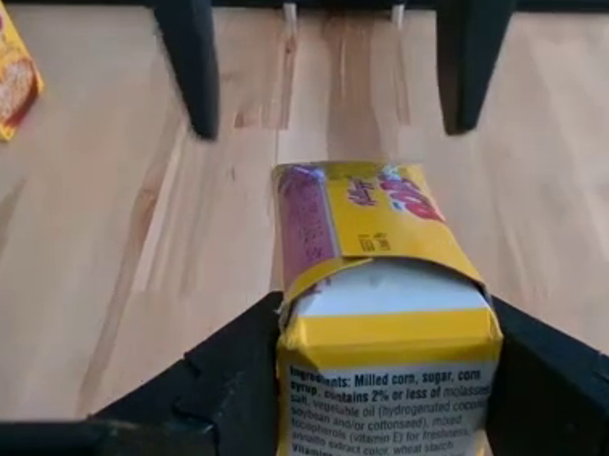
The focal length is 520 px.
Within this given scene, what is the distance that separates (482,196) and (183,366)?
1.101ft

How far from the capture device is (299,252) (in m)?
0.094

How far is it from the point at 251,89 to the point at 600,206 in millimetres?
294

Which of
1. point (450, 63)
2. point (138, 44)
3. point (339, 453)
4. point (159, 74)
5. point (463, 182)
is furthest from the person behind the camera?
point (138, 44)

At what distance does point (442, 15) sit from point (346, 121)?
1.023ft

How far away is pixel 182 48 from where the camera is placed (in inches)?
3.98

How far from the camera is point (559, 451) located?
2.61 inches

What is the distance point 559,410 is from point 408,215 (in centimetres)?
4.4

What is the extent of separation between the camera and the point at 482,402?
0.085 meters

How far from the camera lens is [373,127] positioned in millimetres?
420

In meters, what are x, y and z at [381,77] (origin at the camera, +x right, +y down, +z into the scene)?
(0.069, -0.134, 0.459)

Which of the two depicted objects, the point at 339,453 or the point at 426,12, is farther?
the point at 426,12

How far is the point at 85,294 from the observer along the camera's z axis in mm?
337

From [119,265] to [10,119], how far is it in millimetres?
175

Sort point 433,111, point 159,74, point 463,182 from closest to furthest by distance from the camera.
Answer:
point 463,182 < point 433,111 < point 159,74

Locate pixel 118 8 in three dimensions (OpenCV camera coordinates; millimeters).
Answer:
(-191, -226, 541)

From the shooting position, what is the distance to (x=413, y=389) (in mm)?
82

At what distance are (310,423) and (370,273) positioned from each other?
0.086 ft

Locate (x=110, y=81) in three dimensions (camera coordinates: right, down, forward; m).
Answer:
(-0.172, -0.131, 0.469)

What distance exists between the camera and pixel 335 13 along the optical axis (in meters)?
0.524

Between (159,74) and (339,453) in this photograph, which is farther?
(159,74)

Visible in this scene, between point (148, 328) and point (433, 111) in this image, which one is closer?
point (148, 328)

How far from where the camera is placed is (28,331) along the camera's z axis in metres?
0.323
